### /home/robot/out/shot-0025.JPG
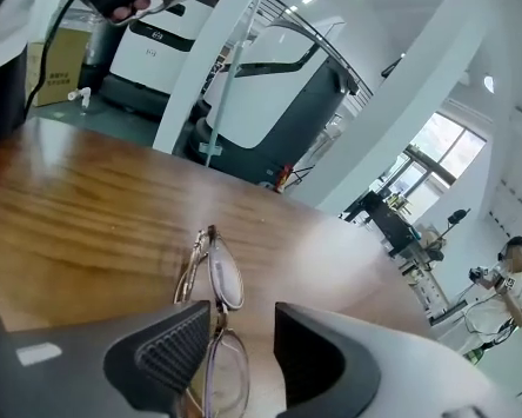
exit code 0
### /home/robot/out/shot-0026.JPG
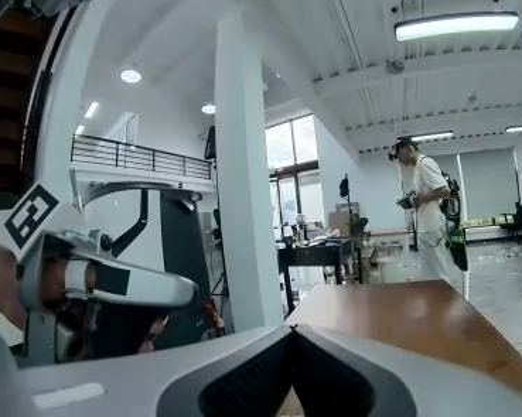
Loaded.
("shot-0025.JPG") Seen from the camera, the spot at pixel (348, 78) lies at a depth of 92 centimetres.
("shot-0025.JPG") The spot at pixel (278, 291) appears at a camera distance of 18 centimetres.
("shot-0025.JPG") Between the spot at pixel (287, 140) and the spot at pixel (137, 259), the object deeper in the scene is the spot at pixel (287, 140).
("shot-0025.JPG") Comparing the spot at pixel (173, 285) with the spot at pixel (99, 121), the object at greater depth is the spot at pixel (99, 121).
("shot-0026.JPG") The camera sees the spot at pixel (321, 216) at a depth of 614 centimetres.
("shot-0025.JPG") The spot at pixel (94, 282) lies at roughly 8 centimetres from the camera.
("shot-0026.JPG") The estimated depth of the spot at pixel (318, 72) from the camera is 243 centimetres.
